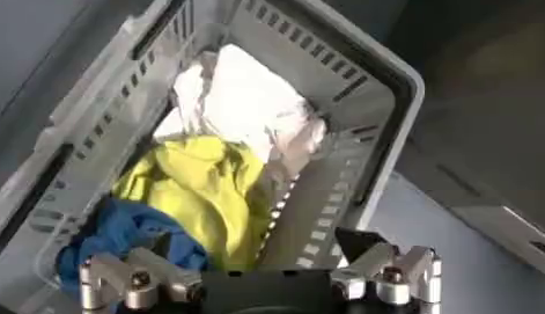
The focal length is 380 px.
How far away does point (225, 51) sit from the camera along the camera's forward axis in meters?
0.49

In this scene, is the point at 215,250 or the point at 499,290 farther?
the point at 499,290

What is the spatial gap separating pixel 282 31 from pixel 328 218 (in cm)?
21.4

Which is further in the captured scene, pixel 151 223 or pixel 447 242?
pixel 447 242

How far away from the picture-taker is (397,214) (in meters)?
0.62

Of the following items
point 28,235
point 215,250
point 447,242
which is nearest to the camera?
point 28,235

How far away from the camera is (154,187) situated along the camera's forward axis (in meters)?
0.45

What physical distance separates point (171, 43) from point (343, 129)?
0.24m

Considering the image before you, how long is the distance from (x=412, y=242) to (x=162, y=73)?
45.6 centimetres

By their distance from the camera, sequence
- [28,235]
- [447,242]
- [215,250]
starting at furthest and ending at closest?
1. [447,242]
2. [215,250]
3. [28,235]

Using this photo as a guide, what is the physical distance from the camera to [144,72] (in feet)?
1.29

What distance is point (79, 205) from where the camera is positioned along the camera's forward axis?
42.1 centimetres

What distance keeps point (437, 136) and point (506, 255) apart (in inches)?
12.09

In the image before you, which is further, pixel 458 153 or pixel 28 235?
pixel 458 153

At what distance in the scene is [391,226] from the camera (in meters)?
0.62

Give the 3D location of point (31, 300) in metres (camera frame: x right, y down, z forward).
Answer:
(-0.217, 0.130, 0.328)

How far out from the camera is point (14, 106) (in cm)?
49.6

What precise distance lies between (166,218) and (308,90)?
243 mm

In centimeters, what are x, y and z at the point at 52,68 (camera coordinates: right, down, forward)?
(-31.5, -12.6, 51.7)

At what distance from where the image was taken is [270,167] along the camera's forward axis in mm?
510

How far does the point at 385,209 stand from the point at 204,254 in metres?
0.30

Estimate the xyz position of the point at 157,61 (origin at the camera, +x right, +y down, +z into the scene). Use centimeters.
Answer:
(-12.9, -10.6, 41.7)

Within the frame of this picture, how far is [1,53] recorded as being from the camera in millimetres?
500
